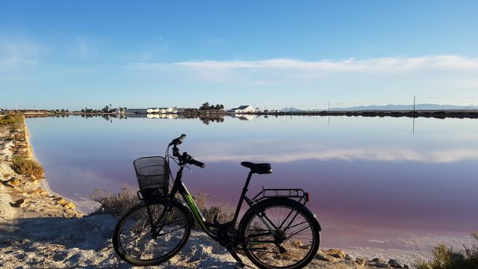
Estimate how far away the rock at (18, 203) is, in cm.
662.9
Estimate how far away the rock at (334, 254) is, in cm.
524.0
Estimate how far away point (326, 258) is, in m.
4.656
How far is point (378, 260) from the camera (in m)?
5.229
